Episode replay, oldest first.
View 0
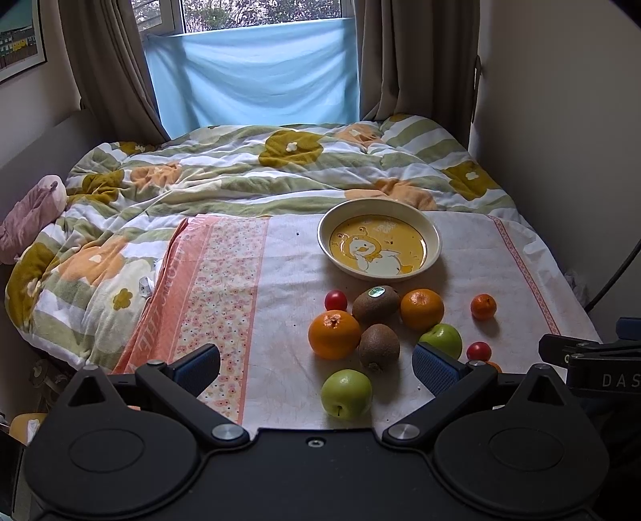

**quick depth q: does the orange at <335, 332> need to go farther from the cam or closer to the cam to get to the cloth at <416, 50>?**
farther

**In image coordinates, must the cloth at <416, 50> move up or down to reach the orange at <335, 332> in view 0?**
down

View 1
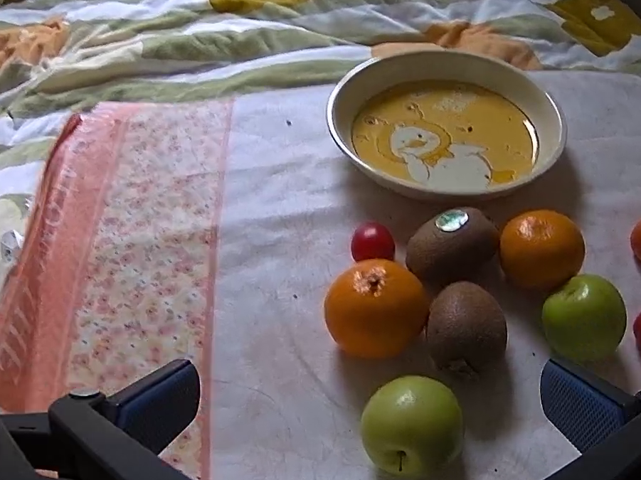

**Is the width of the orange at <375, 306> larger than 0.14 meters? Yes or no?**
no

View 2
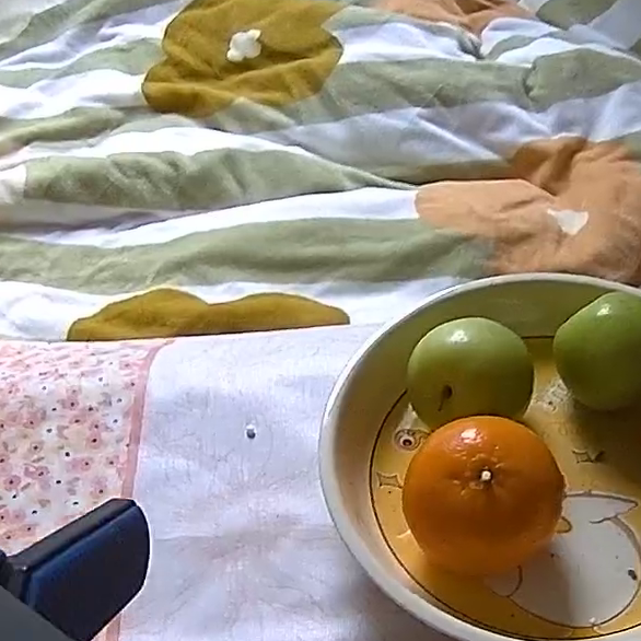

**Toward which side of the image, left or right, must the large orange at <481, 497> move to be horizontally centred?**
left

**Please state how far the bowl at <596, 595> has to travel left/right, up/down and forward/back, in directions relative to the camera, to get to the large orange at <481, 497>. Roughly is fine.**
left: 0.05 meters, up: 0.05 meters, back: 0.02 meters

